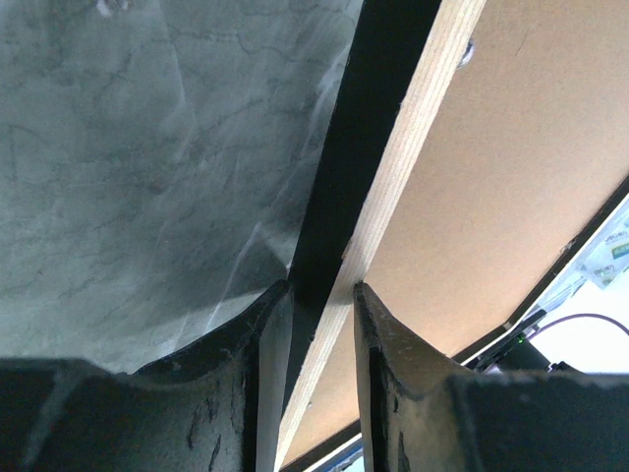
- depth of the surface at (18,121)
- Roughly 3 inches from the viewpoint.
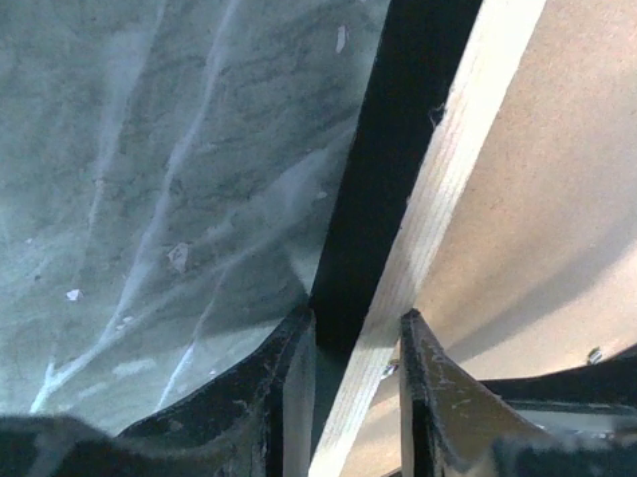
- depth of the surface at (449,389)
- Roughly 4 inches from the viewpoint.
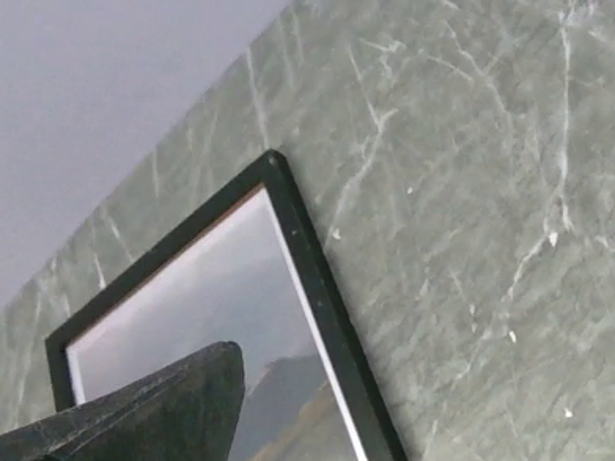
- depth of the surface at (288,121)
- Roughly 26 inches from the viewpoint.
